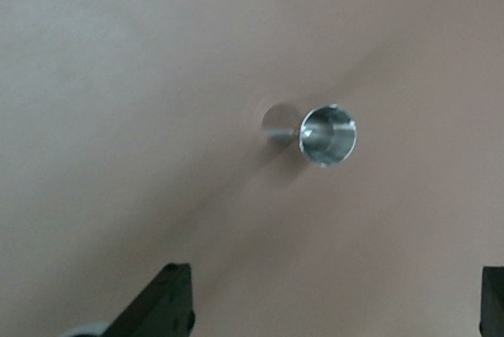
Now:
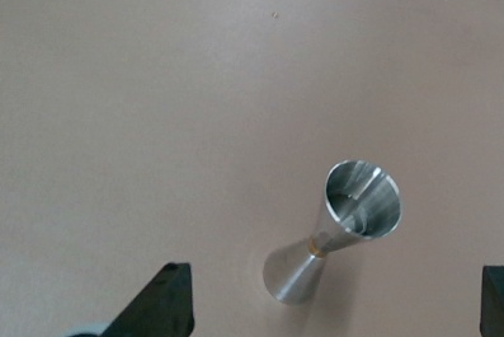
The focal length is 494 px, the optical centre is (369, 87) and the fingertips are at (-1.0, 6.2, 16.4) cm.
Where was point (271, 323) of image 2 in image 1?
[252, 147]
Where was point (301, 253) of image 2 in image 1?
[291, 121]
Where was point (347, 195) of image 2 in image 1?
[329, 119]
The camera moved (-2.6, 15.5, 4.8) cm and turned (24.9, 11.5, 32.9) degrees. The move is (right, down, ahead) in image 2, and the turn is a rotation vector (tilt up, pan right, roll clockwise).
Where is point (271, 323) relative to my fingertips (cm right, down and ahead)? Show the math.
Match in image 1: (252, 147)
Lens distortion: small
Corrected for the turn = (252, 147) rotated by (-24.9, -11.5, -32.9) degrees = (248, 503)
Shift in y = 503 − 323 = 180 px
Pixels from centre = 503 − 87 = 416 px
Depth = (focal length × move down − pixels from centre × move ahead) / shift = (494 × 15.5 − 416 × 4.8) / 180 = (7657 − 1996.8) / 180 = 5660.2 / 180 = 31.4 cm
Right of the camera = (x − centre x) × depth / focal length = (271 − 369) × 31.4 / 494 = -6.2 cm
Down from the camera = (y − centre y) × depth / focal length = (323 − 87) × 31.4 / 494 = 15.0 cm
From the fingertips = (right, down, depth) − fingertips = (-6.2, 15.0, 31.4) − (-1.0, 6.2, 16.4) = (-5.2, 8.8, 15.0) cm
Would closing now pinch that exact spot? no
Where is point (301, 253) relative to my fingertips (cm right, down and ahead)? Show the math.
Match in image 1: (291, 121)
Lens distortion: small
Corrected for the turn = (291, 121) rotated by (-24.9, -11.5, -32.9) degrees = (276, 435)
Shift in y = 435 − 253 = 182 px
Pixels from centre = 435 − 87 = 348 px
Depth = (focal length × move down − pixels from centre × move ahead) / shift = (494 × 15.5 − 348 × 4.8) / 182 = (7657 − 1670.4) / 182 = 5986.6 / 182 = 32.9 cm
Right of the camera = (x − centre x) × depth / focal length = (301 − 369) × 32.9 / 494 = -4.5 cm
Down from the camera = (y − centre y) × depth / focal length = (253 − 87) × 32.9 / 494 = 11.1 cm
From the fingertips = (right, down, depth) − fingertips = (-4.5, 11.1, 32.9) − (-1.0, 6.2, 16.4) = (-3.5, 4.9, 16.5) cm
Would closing now pinch that exact spot? no
